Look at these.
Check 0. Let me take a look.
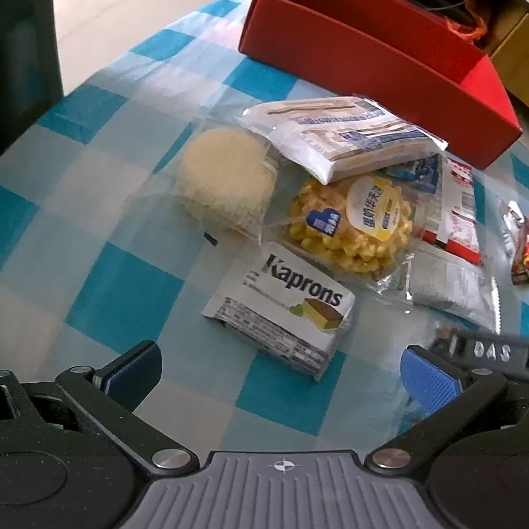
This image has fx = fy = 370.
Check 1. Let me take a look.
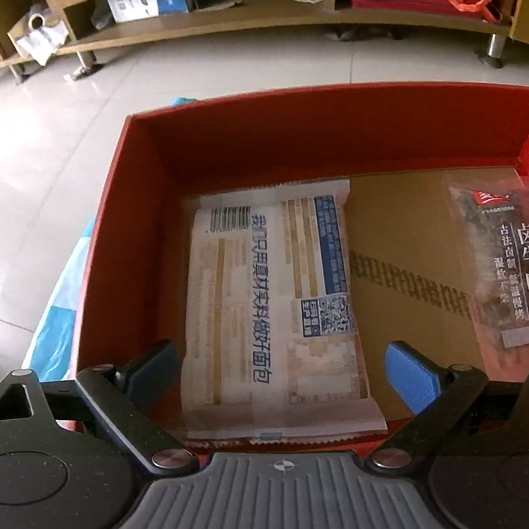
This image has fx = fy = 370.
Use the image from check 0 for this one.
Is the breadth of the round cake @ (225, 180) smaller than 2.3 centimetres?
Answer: No.
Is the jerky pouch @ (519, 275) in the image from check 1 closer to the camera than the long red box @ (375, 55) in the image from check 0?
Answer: Yes.
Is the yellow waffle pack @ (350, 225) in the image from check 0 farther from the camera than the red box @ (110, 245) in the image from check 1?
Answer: Yes.
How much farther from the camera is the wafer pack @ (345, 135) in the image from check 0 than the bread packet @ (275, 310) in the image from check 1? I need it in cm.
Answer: 5.5 centimetres.
